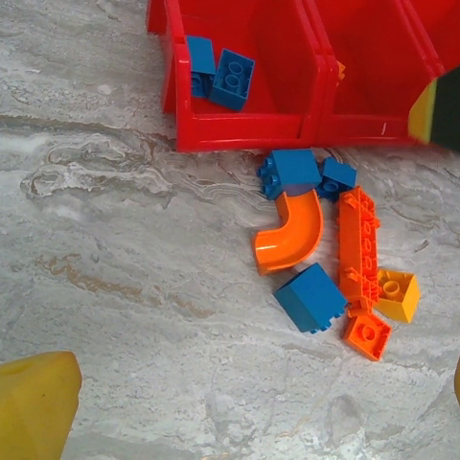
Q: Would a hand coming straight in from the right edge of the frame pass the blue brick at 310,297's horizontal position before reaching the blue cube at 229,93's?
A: yes
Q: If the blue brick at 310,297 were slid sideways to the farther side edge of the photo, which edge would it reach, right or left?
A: left
